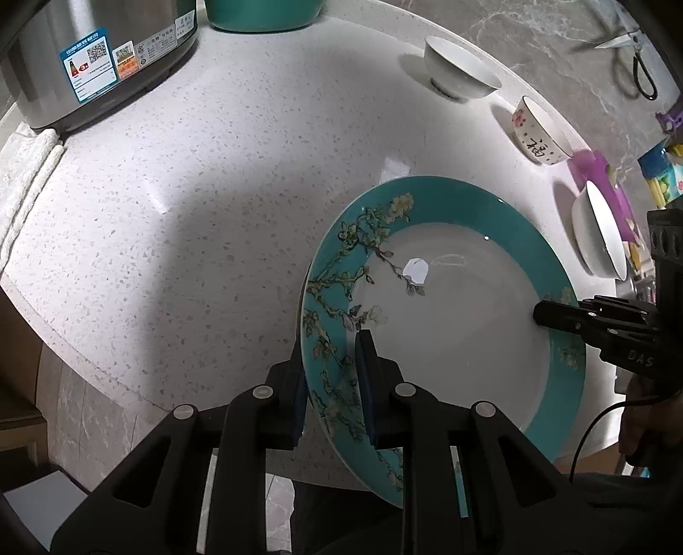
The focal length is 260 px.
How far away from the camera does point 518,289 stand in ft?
0.607

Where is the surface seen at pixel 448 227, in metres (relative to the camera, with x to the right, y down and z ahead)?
(0.083, -0.037, 0.180)

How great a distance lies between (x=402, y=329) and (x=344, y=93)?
0.768 feet

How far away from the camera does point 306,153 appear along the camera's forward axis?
0.188 m

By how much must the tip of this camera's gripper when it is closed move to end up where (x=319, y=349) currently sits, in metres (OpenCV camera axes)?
(-0.008, -0.002, -0.014)

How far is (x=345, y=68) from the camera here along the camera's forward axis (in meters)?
0.239

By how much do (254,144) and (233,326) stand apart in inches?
5.47

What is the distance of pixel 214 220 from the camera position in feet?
0.517

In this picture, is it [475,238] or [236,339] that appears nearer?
[236,339]

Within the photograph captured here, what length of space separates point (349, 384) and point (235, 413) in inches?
2.61

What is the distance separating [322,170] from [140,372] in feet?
0.624

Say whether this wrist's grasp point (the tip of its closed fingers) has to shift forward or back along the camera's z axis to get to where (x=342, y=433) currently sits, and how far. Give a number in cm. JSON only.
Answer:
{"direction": "back", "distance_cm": 3.2}

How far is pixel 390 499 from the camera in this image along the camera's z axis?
0.080 meters

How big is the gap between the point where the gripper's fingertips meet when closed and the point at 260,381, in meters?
0.050

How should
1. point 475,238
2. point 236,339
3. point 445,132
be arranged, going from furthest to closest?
point 445,132
point 475,238
point 236,339

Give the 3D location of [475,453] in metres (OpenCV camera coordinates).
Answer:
(0.039, 0.050, 0.054)

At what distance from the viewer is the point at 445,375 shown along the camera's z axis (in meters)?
0.155

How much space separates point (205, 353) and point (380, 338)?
0.104 meters

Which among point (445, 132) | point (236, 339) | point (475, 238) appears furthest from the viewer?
point (445, 132)

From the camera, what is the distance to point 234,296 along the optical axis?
14.8 centimetres

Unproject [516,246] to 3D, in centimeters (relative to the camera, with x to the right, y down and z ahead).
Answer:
(15.5, -2.6, 18.5)

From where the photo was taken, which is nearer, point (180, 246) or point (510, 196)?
point (180, 246)

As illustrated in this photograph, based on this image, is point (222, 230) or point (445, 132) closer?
point (222, 230)

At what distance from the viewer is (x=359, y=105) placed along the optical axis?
0.722 feet

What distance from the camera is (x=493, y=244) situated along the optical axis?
0.187m

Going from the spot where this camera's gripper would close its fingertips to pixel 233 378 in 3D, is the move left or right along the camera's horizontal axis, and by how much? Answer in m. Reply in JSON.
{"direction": "left", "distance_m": 0.059}

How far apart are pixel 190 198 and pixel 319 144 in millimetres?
109
